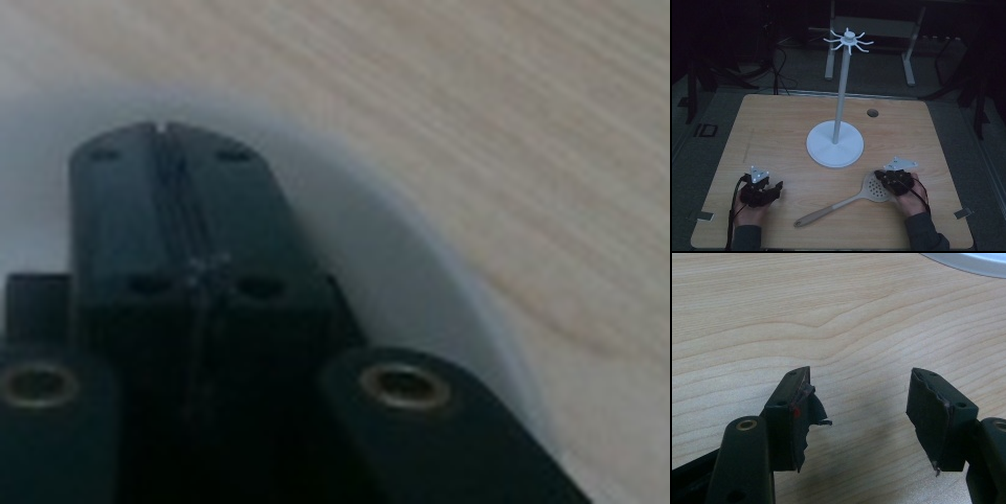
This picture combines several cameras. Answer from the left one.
real distance the point at (85, 105) to the point at (662, 378)	4 in
the point at (85, 105) z-depth	6 in
dist the point at (246, 266) to the point at (457, 447)	1 in
